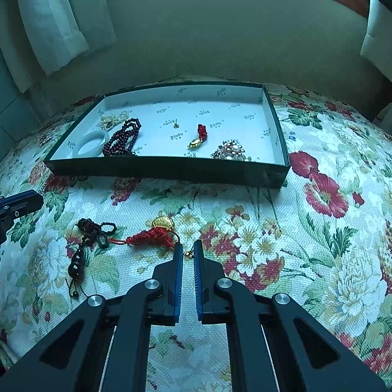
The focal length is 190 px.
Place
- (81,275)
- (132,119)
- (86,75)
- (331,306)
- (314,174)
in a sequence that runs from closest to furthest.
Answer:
1. (331,306)
2. (81,275)
3. (314,174)
4. (132,119)
5. (86,75)

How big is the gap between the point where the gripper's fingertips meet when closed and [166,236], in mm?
36

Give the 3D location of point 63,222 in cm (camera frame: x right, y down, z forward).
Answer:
(-16.4, 3.1, 18.5)

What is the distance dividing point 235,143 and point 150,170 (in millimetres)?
102

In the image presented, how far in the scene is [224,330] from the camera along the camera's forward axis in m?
0.11

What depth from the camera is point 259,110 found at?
27.9 cm

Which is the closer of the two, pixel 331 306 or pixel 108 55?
pixel 331 306

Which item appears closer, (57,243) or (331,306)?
(331,306)

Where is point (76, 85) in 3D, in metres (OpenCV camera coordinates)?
(-0.447, -0.425, 0.498)

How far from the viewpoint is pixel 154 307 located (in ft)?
0.20

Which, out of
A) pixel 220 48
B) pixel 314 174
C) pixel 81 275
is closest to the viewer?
pixel 81 275

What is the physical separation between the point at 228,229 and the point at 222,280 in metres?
0.09

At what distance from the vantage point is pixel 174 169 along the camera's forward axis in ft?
0.62

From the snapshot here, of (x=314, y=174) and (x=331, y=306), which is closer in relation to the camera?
(x=331, y=306)

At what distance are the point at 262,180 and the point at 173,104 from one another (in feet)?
0.77

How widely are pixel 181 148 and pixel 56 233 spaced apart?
19.5cm

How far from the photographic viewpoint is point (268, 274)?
0.14 meters

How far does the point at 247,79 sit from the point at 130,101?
361mm

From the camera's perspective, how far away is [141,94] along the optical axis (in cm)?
32.4

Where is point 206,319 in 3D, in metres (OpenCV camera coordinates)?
(0.005, 0.048, 0.061)

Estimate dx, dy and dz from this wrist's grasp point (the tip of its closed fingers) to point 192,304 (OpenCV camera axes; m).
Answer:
(0.002, 0.045, 0.001)

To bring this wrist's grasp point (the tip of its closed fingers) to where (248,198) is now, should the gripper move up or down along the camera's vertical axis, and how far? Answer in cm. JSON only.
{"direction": "up", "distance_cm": 3.9}

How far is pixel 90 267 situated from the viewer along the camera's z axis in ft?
0.49

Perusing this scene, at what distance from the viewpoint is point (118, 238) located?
168 mm

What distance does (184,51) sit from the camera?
42.2 cm

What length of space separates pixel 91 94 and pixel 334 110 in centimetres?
77.0

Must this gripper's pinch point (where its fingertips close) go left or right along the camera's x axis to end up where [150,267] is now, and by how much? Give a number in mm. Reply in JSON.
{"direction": "left", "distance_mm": 36}
